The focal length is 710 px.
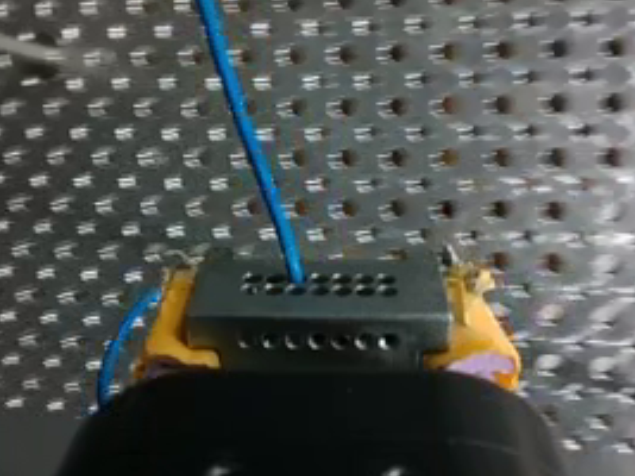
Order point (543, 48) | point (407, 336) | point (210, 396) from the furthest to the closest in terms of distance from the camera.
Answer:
point (543, 48) → point (407, 336) → point (210, 396)

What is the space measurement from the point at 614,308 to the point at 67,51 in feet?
0.816

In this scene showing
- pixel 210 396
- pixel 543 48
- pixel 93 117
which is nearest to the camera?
pixel 210 396

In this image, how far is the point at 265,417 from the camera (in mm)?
82

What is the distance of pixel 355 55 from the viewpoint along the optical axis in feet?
0.951

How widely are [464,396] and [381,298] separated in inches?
1.41

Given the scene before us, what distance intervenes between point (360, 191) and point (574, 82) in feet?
0.302

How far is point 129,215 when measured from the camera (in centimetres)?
31.3

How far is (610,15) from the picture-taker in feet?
0.894

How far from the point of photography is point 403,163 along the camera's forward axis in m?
0.291

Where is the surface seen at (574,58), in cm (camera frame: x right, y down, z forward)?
(9.8, -6.8, 27.6)

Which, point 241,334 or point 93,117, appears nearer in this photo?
point 241,334

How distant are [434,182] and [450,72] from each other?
0.141 feet

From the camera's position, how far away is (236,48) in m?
0.297

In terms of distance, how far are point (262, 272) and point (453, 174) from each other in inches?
6.96

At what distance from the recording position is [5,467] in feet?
1.099

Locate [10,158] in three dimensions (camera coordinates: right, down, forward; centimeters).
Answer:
(-13.5, -3.5, 31.8)

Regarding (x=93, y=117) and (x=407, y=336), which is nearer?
(x=407, y=336)

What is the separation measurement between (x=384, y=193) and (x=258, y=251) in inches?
2.31

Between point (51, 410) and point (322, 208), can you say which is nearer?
point (322, 208)

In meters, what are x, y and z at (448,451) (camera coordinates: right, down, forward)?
(0.014, 0.023, 0.077)

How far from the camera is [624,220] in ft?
0.912

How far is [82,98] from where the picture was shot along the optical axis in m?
0.310
